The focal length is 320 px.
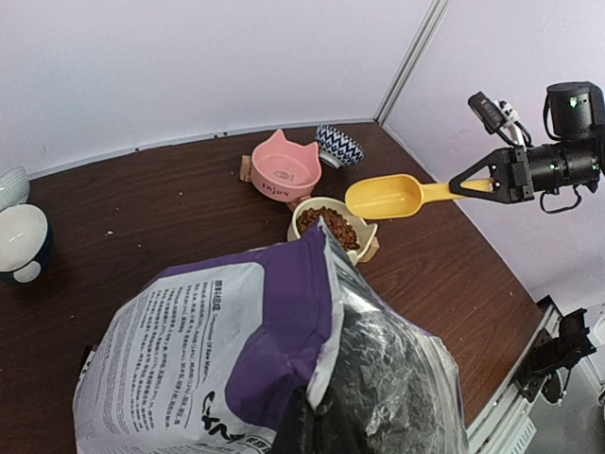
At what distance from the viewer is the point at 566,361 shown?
412mm

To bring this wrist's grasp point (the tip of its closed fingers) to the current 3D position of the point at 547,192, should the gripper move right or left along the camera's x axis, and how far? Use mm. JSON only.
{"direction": "right", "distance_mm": 301}

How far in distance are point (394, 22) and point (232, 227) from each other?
632mm

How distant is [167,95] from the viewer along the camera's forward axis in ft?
1.689

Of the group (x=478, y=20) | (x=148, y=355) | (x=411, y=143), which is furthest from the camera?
(x=411, y=143)

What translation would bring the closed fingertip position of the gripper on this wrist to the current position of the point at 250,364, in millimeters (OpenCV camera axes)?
(-23, -6, 15)

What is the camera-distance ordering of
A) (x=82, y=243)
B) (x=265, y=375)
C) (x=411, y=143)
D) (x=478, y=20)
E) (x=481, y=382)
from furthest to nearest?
(x=411, y=143)
(x=478, y=20)
(x=481, y=382)
(x=82, y=243)
(x=265, y=375)

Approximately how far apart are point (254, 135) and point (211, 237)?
0.294 metres

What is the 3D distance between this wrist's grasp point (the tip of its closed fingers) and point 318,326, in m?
0.029

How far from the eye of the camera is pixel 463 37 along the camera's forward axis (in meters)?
0.637

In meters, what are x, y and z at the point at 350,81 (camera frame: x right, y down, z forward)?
(0.103, -0.399, 0.751)

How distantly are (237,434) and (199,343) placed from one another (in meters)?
0.050

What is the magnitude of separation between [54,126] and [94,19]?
0.652ft

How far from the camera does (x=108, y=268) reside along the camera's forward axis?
1.252 feet

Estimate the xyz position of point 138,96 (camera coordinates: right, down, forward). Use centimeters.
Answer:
(-30.9, -25.3, 47.7)

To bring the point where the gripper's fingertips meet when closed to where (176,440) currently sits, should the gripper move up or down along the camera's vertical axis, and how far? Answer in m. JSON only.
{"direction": "down", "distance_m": 0.034}

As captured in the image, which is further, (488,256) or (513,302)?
(488,256)

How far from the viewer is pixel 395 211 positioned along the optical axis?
433 millimetres

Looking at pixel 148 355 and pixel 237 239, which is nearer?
pixel 148 355

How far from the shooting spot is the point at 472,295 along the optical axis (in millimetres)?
567

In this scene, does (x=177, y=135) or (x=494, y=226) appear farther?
(x=494, y=226)

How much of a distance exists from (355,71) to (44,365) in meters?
0.856

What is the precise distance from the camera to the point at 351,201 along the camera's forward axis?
45.6cm

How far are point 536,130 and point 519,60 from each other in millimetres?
170

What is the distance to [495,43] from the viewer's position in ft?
1.892

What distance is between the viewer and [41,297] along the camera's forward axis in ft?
1.043

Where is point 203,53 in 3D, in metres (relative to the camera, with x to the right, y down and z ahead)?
(-0.193, -0.331, 0.489)
